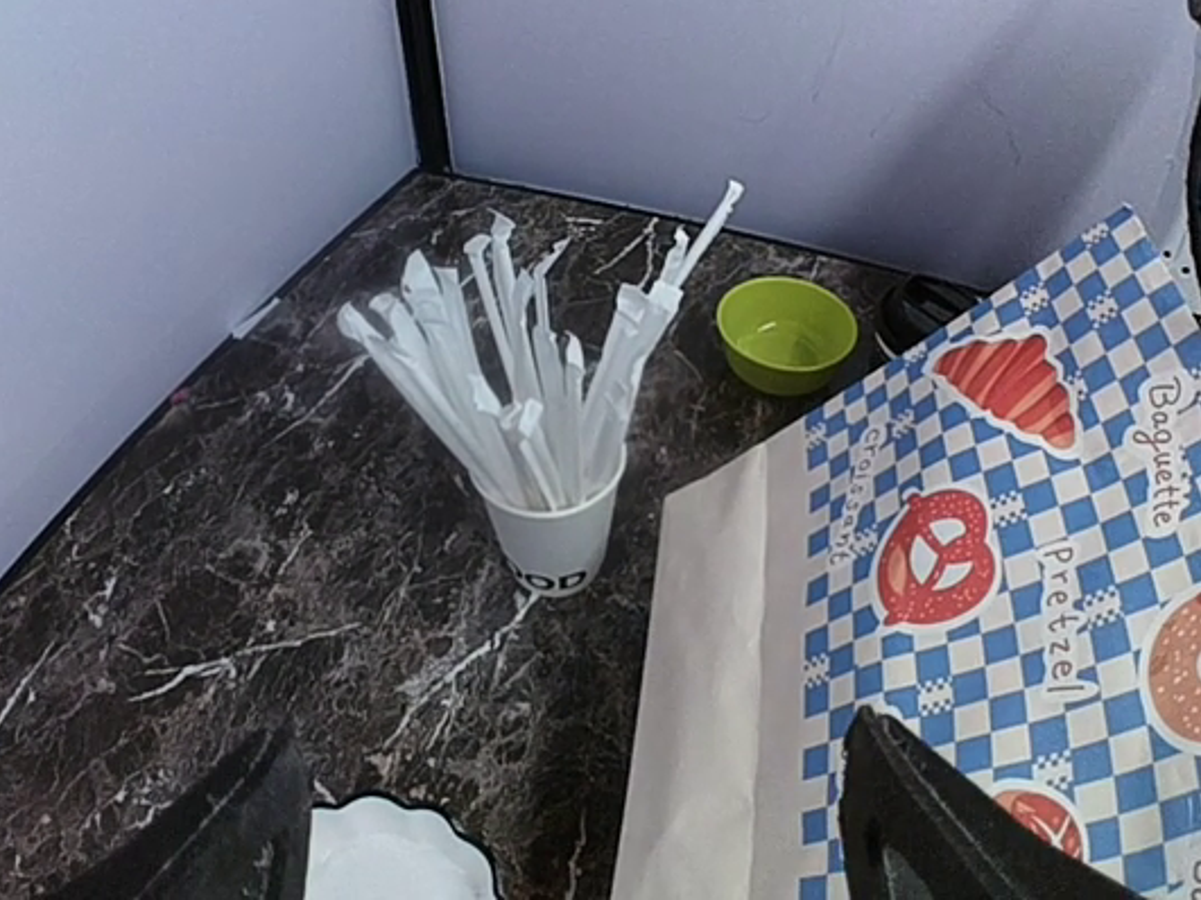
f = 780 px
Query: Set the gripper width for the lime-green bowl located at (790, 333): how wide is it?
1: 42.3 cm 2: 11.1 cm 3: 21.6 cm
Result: 2: 11.1 cm
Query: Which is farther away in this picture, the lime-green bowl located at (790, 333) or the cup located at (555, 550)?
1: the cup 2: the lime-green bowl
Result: 2: the lime-green bowl
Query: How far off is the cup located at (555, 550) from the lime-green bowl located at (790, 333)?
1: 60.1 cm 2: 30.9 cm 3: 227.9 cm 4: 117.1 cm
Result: 2: 30.9 cm
